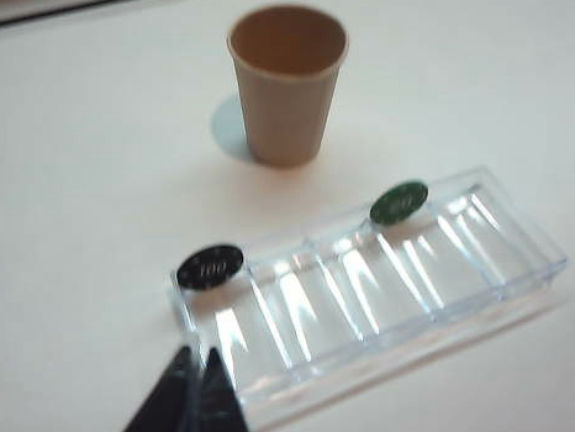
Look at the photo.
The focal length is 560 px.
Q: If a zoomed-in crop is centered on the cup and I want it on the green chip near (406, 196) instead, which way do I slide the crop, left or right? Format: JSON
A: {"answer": "right"}
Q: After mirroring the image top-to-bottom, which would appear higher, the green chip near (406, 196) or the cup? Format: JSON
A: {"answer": "the green chip"}
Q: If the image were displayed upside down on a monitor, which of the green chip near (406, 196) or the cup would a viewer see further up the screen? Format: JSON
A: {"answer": "the green chip"}
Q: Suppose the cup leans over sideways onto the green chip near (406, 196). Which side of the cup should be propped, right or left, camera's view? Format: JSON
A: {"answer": "right"}
